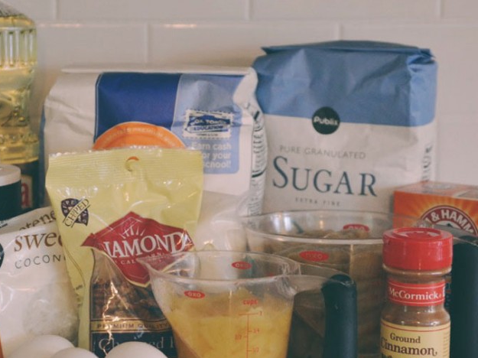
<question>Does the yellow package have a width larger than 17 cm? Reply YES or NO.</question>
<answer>NO.</answer>
